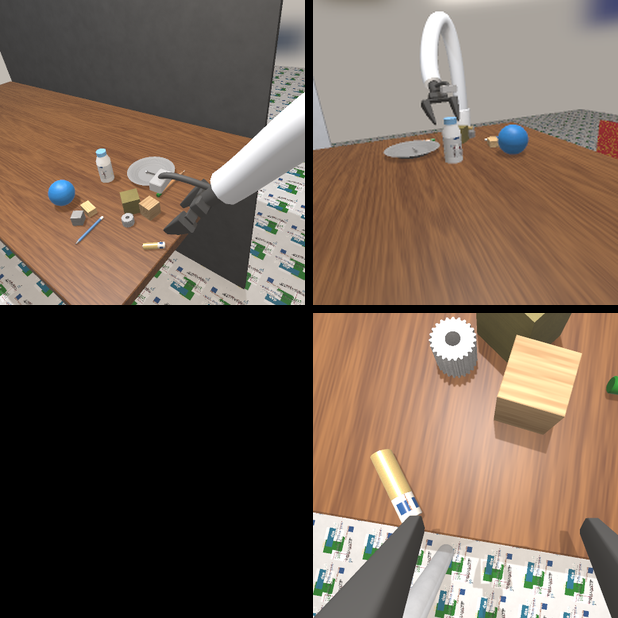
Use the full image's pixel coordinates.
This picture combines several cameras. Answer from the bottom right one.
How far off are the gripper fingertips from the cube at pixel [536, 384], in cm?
7.7
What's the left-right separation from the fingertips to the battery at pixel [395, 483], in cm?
left by 6.8
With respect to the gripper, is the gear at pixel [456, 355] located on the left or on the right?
left
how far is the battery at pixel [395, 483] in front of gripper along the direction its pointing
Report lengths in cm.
3.0
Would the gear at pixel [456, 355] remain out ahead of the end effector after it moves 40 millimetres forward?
Yes
